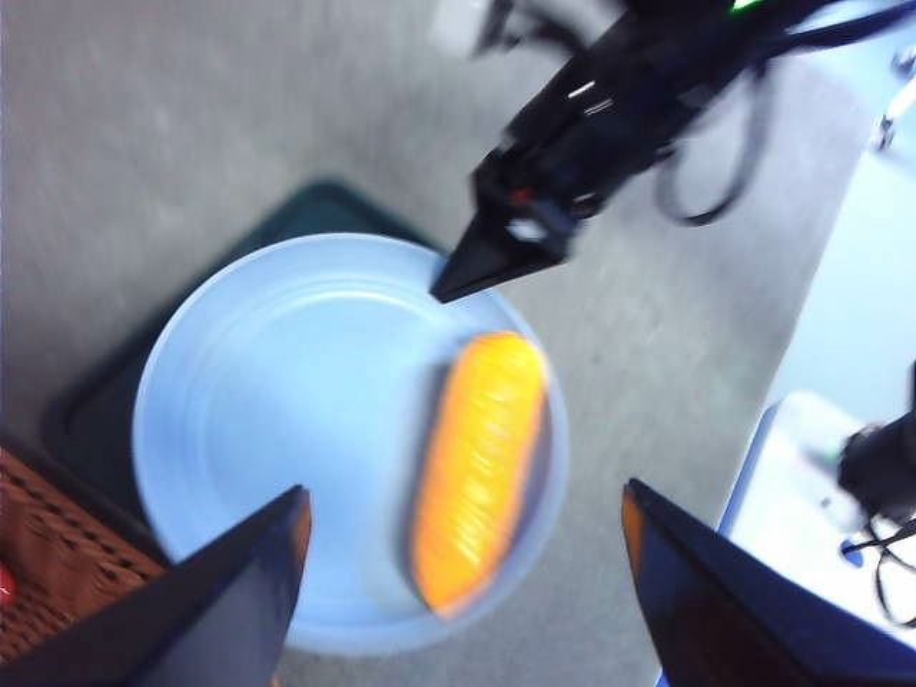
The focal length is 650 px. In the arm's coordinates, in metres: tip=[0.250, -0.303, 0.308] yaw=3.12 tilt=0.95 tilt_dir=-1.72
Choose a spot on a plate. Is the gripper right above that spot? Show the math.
Plate: pixel (288, 431)
Going straight down, the gripper lands at: (382, 682)
Error right in the image ~ -0.063 m
Error up in the image ~ 0.112 m
Image right, in the arm's axes = (cos(yaw), sin(yaw)) = (cos(3.12), sin(3.12)) = (-1.000, 0.022)
Image up, in the arm's axes = (-sin(yaw), cos(yaw)) = (-0.022, -1.000)
Move = error right * image right + error up * image up = -0.063 * (-1.000, 0.022) + 0.112 * (-0.022, -1.000) = (0.061, -0.113) m
New position = tip + move = (0.250, -0.303) + (0.061, -0.113) = (0.311, -0.416) m
Length of the move = sqrt(0.061**2 + (-0.113)**2) = 0.128 m
Lined up (within 0.02 m)? 0.128 >= 0.02, so no
